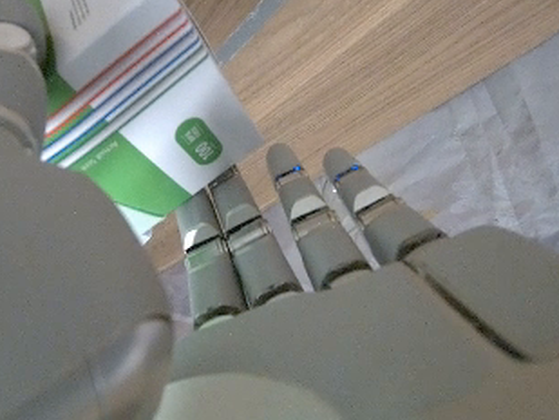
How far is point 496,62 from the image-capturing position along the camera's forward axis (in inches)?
18.27

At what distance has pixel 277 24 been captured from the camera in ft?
1.187

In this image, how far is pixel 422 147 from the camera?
51.8 centimetres

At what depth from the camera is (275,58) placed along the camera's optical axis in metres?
0.395

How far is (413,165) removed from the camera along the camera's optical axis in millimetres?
519

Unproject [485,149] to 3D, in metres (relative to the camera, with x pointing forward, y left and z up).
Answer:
(0.466, -0.217, 0.061)

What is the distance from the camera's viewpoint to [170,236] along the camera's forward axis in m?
0.706

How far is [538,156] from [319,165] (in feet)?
0.823

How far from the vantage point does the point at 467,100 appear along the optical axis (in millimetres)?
497

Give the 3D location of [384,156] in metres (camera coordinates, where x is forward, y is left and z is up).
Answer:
(0.551, -0.134, 0.065)

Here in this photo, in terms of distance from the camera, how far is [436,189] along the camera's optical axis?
1.612 feet

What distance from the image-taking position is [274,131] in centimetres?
49.5

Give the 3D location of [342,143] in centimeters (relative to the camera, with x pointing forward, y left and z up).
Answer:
(54.7, -8.0, 8.1)
